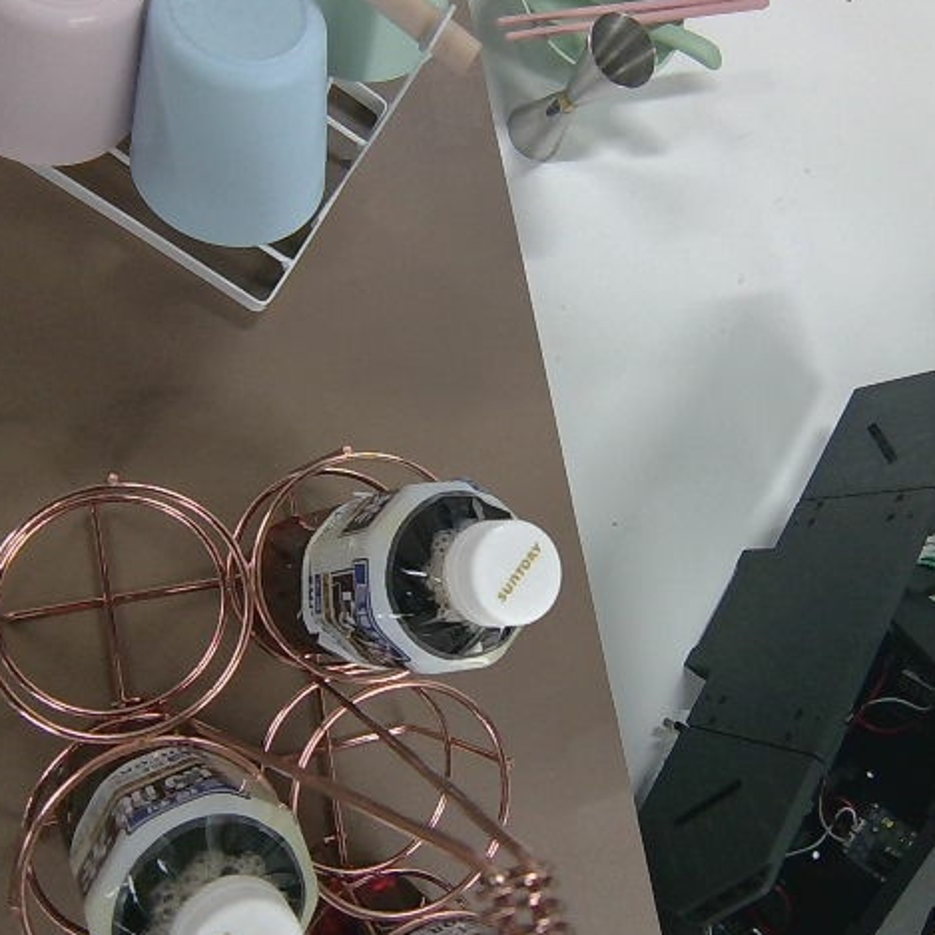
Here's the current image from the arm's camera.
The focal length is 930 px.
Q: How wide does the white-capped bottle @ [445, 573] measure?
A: about 6.0 centimeters
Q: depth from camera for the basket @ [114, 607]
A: about 41.6 centimeters
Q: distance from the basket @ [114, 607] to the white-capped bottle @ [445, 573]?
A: about 21.3 centimeters
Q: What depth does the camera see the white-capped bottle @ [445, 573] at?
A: about 27.3 centimeters
